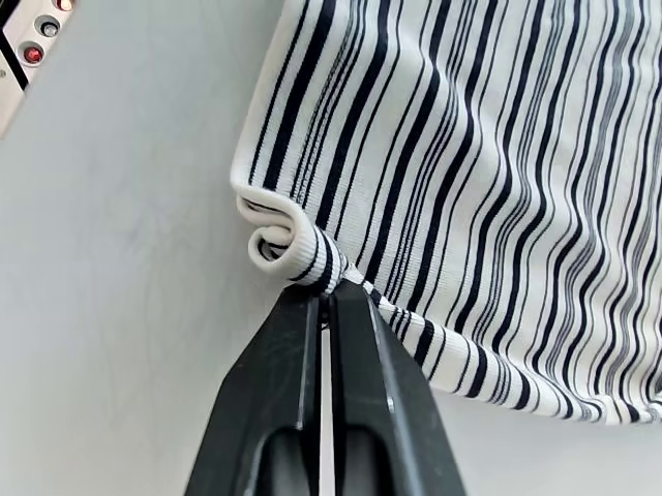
* **distance camera to the point at (153, 253):** 10.7 cm
* **the point at (82, 375) / the point at (340, 261) distance:** 9.6 cm
* **the point at (82, 375) distance to camera:** 10.7 cm
